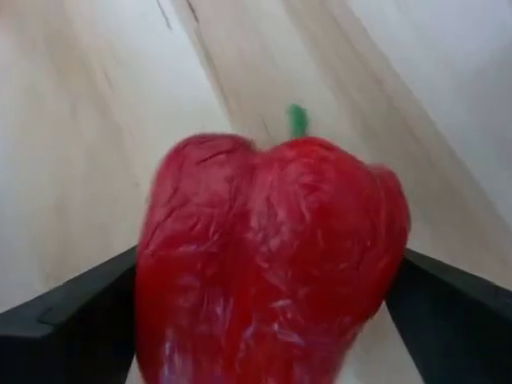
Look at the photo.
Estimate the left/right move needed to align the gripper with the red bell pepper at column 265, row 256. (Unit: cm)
left 0.4

